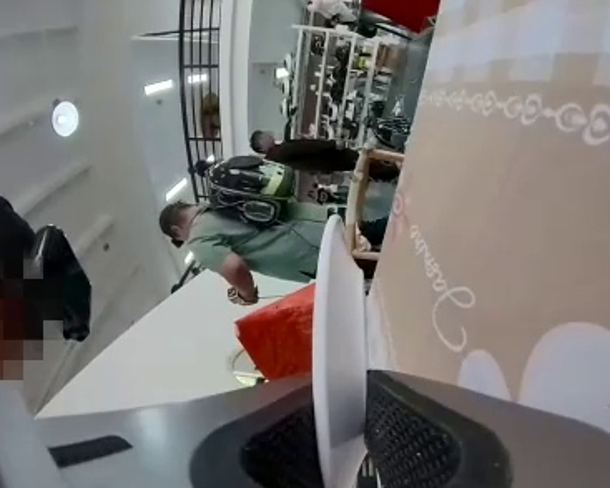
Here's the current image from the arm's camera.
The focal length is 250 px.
Give the depth of the spot at 132,367 relative to the camera.
a. 4.32m b. 2.31m
b
How far apart are the spot at 150,301 and the spot at 502,256 in real space, point to point?
a. 18.66m b. 8.90m
b
Compute the depth of the spot at 514,150 in camera coordinates.
a. 0.24m b. 0.36m c. 0.11m d. 0.17m
c
How far is the spot at 231,117 from me, looking through this camera?
a. 2.47m b. 4.12m
b
Can you tell how far the spot at 403,306 is from the camera?
a. 0.14m b. 0.61m c. 0.29m
c
Which is more close to camera, the spot at 172,334 or the spot at 502,256?
a. the spot at 172,334 b. the spot at 502,256
b
Tell me the distance from the viewpoint to the spot at 150,301.
a. 10.94m b. 7.36m
b
